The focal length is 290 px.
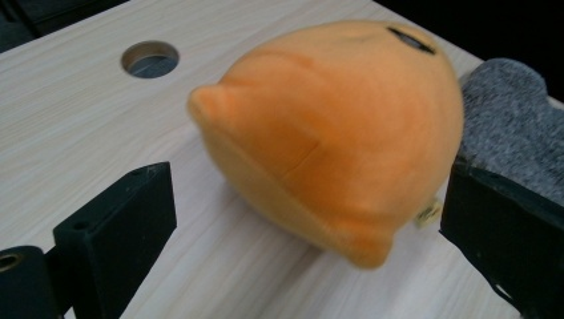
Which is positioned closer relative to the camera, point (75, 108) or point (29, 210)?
point (29, 210)

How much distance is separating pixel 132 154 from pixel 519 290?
0.218 m

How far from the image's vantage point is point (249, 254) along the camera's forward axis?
18.1cm

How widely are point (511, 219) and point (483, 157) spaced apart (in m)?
0.173

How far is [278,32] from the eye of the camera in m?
0.296

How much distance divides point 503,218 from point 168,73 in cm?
25.5

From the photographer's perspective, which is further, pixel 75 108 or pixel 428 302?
pixel 75 108

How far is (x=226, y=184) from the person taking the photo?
20.3 cm

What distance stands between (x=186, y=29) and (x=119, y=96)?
0.100 metres

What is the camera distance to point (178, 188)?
0.649 feet

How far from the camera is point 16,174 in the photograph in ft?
0.626

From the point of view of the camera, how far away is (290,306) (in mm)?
168

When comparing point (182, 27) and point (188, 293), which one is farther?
point (182, 27)

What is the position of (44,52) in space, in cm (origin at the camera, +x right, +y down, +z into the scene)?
(-20.7, -9.4, 25.0)

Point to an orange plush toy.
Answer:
(338, 125)

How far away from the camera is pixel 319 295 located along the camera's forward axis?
17.3cm

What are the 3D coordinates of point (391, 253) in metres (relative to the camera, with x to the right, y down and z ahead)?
(0.073, 0.062, 0.191)

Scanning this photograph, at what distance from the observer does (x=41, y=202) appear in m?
0.183
